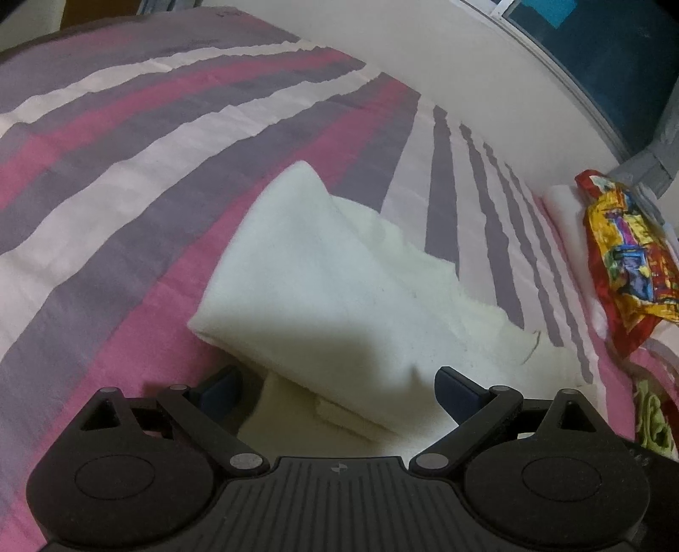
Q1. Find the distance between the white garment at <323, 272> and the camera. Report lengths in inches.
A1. Approx. 7.1 inches

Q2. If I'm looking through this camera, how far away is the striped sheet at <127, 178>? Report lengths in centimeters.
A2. Approx. 18.1 centimeters

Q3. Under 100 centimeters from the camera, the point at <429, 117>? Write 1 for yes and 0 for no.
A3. 1

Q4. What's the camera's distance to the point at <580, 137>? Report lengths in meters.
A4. Approx. 0.792 meters

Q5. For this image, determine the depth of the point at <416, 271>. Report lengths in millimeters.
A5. Approx. 259 millimeters

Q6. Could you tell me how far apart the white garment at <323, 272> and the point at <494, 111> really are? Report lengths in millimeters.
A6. Approx. 1051 millimeters

